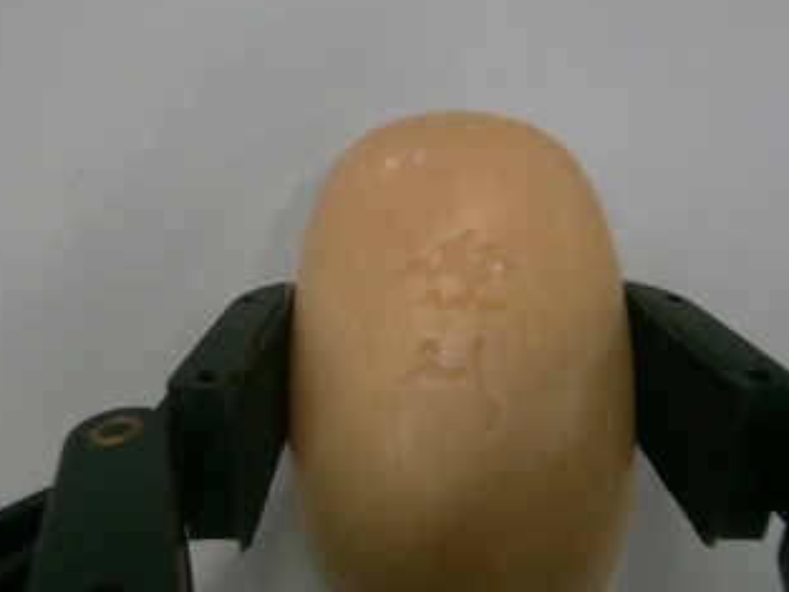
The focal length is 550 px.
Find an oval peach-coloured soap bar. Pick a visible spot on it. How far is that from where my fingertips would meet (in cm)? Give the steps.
Where the fingertips would meet: at (442, 326), depth ≈ 11.4 cm
Oval peach-coloured soap bar: at (460, 421), depth ≈ 7.4 cm
Forward = object depth - fingertip depth = 7.4 - 11.4 = -4.0 cm
Right of the fingertips ≈ -0.1 cm
Down from the fingertips ≈ 1.0 cm
Distance = √(forward² + right² + down²) = √((-4.0)² + (-0.1)² + 1.0²) = 4.1 cm
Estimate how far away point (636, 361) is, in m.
0.09
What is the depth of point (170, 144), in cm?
13.3
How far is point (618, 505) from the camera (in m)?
0.08
